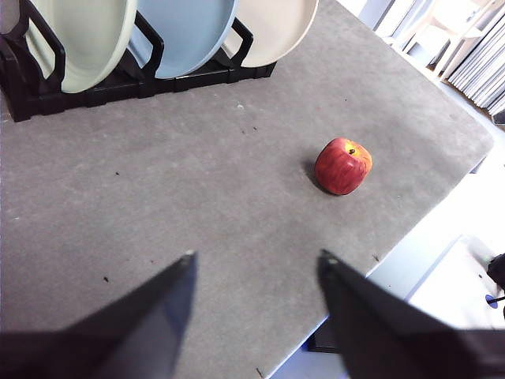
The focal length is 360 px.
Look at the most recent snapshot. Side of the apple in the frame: right.
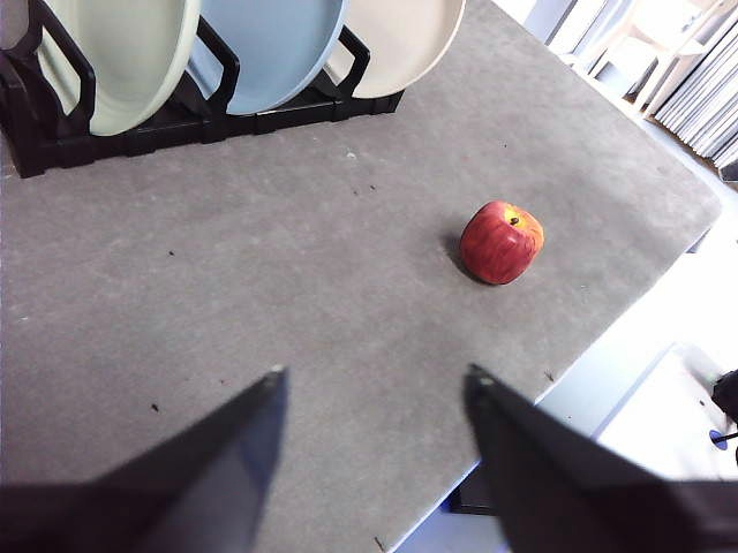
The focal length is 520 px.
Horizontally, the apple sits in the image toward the right.
